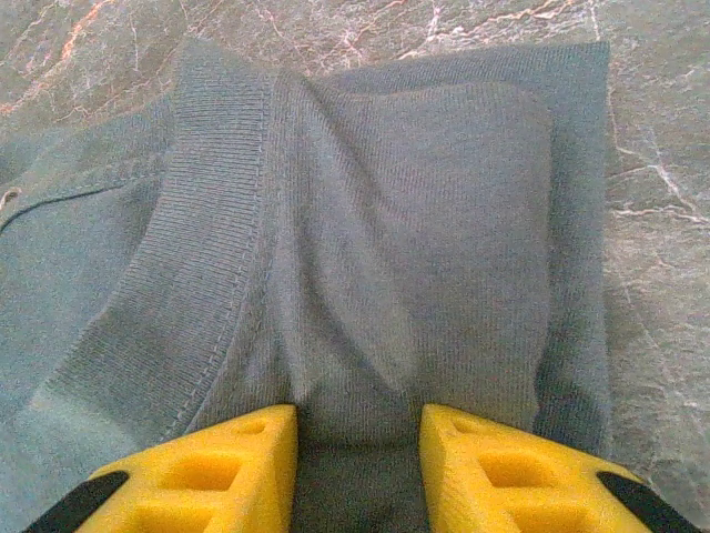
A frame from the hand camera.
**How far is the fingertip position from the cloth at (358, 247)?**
I'd put it at 1.5 inches.

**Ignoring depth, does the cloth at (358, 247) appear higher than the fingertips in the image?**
Yes.

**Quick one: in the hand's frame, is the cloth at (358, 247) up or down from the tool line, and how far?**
Go 1.3 inches up.

